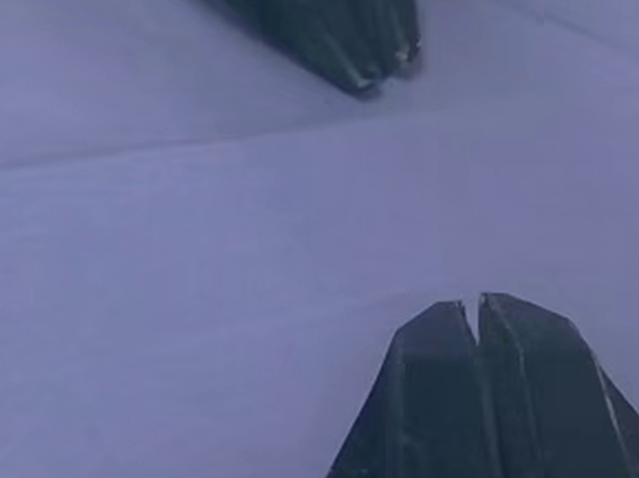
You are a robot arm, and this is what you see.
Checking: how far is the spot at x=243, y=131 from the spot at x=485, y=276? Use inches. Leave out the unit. 1.4
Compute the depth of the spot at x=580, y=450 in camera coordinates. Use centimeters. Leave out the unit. 6.5
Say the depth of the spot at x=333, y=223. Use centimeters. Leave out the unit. 10.7
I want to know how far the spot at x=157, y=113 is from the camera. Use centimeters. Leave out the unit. 11.1
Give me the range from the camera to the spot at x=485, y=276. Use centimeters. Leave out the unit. 10.6
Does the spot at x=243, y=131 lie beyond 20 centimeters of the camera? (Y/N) N
